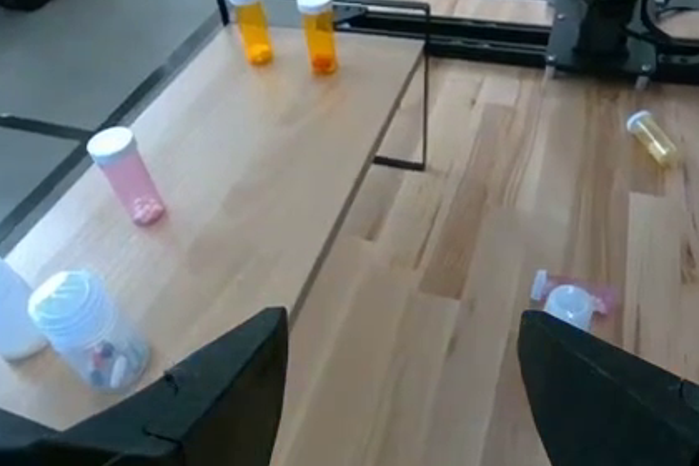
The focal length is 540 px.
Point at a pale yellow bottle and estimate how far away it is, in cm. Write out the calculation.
Position in the image: (644, 128)
Edges: (633, 115), (677, 163)
Size in pixels = √((677 − 633)² + (163 − 115)²) = 65 px
True size ≈ 6.8 cm
Distance = focal length × true size ÷ size in pixels = 540 × 6.8 ÷ 65 = 56.5 cm
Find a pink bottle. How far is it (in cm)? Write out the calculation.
Position in the image: (112, 147)
Edges: (104, 130), (151, 224)
Size in pixels = √((151 − 104)² + (224 − 130)²) = 105 px
True size ≈ 6.5 cm
Distance = focal length × true size ÷ size in pixels = 540 × 6.5 ÷ 105 = 33.4 cm
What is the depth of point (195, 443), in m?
0.061
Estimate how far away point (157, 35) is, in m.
2.537
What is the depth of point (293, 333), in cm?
45.6
